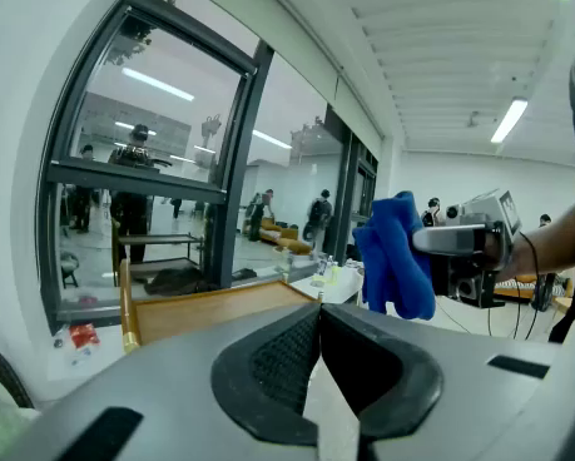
Next: point [377, 114] or point [380, 78], which is closer to the camera? Reply in plain English.
=> The nearer one is point [380, 78].
How far does point [312, 243] lie from the point of view of this shot (centimetres)? Reply in plain English.
=> The camera is 211.4 cm from point [312, 243].
From where this photo was taken, how far away is the cloth (centimetres)? Reply in plain English.
=> Its depth is about 15.9 cm.
